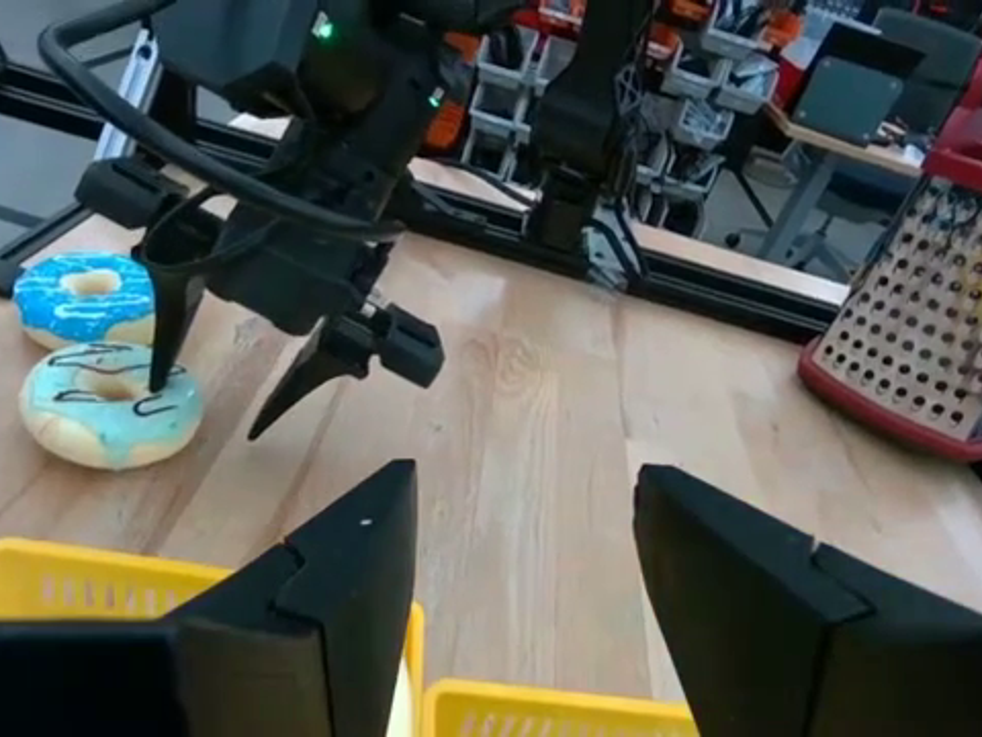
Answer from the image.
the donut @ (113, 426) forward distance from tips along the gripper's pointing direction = 7.4 in.
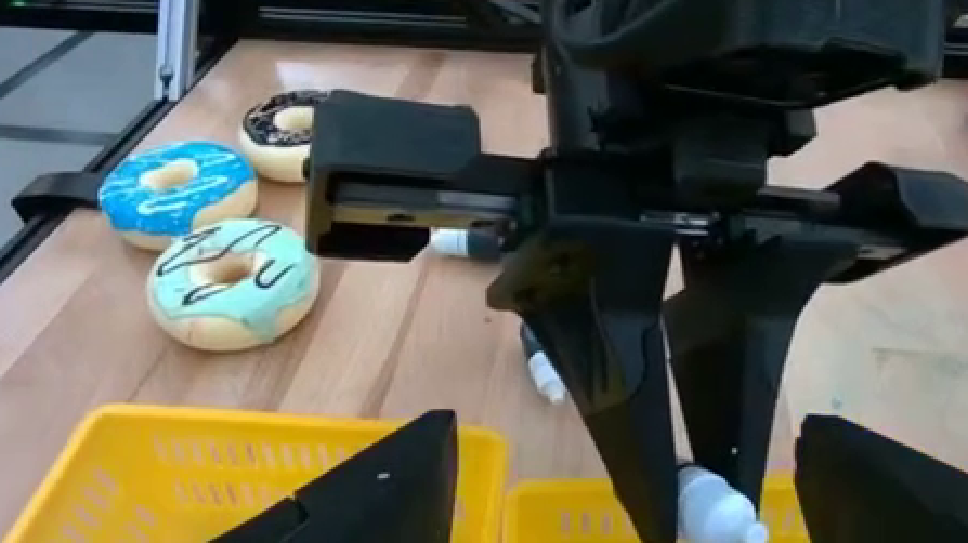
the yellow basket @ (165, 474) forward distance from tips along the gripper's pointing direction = 5.2 in.
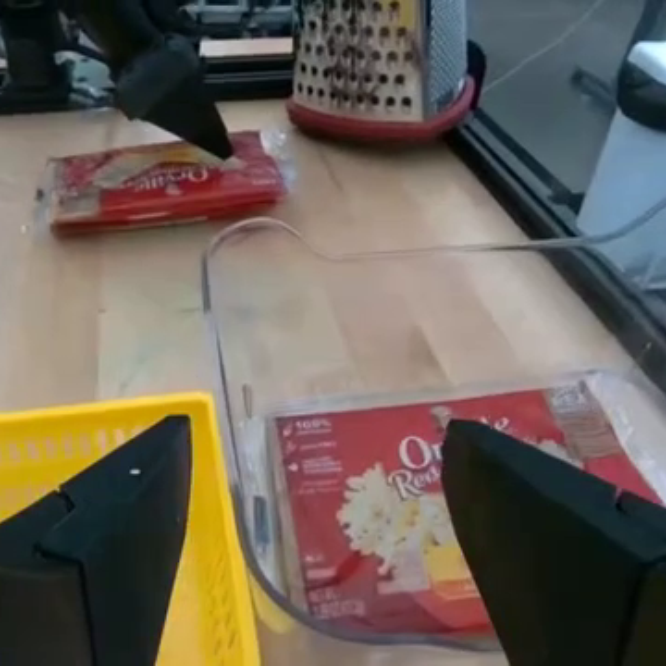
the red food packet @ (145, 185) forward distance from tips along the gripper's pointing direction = 13.0 in.
